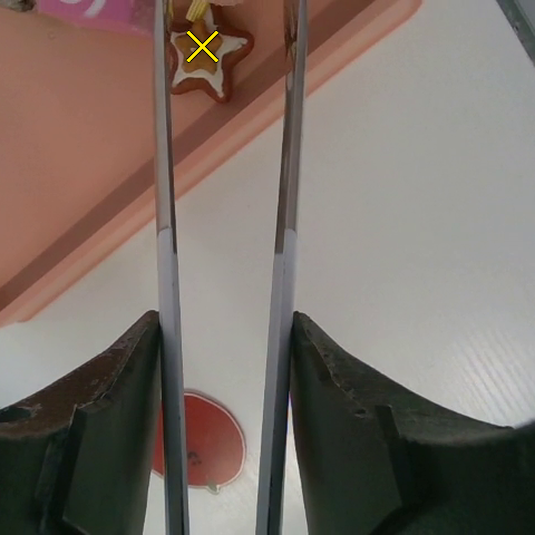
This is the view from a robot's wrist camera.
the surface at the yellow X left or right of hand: left
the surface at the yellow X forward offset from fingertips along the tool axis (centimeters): 15.6
